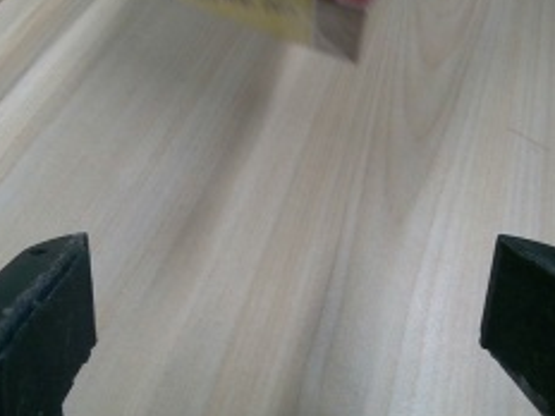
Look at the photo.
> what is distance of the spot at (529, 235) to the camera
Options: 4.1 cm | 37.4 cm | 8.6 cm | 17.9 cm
17.9 cm
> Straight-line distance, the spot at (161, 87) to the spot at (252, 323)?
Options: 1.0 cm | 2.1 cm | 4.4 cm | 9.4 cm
9.4 cm
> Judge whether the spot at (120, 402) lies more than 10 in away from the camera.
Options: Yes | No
No
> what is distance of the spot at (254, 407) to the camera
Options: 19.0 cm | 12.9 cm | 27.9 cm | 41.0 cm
12.9 cm
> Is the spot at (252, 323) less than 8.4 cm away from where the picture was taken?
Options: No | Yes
No
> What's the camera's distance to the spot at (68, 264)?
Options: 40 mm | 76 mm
76 mm
